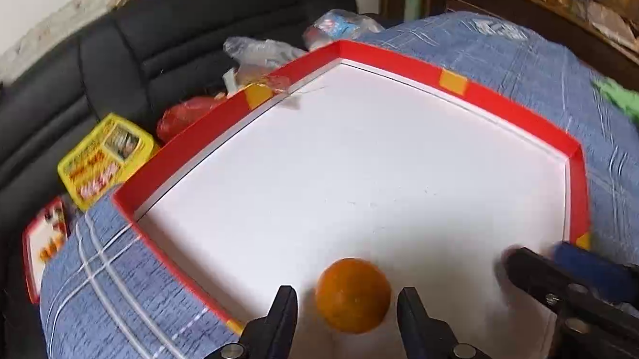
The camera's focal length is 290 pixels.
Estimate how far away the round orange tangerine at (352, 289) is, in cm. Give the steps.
True span ≈ 3.3 cm
Opposite edges: (352, 258), (352, 334)
Span in the image = 334 - 258 = 76 px
Distance from the camera = focal length × true span / span in the image = 290 × 3.3 / 76 = 12.6 cm
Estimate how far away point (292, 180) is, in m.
0.187
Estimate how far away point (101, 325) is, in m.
0.120
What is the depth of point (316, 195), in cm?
18.1
